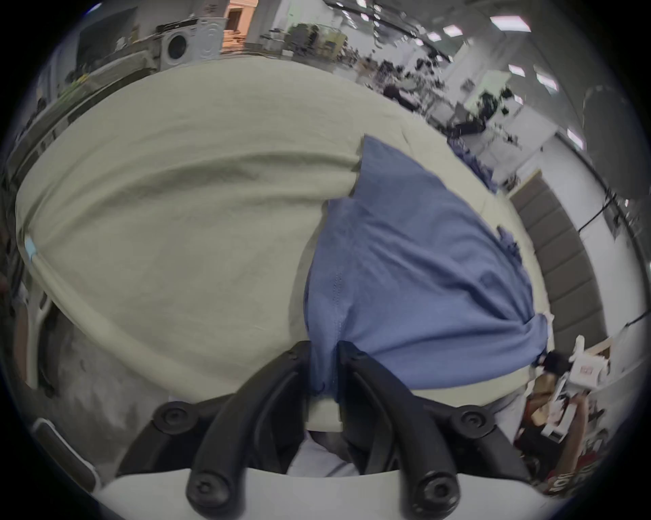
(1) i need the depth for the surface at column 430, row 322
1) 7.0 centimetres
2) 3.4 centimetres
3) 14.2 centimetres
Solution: 3) 14.2 centimetres
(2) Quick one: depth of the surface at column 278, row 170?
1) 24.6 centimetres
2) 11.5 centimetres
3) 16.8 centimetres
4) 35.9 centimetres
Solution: 3) 16.8 centimetres
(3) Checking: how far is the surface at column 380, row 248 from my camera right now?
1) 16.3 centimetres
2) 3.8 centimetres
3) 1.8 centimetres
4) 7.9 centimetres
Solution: 1) 16.3 centimetres
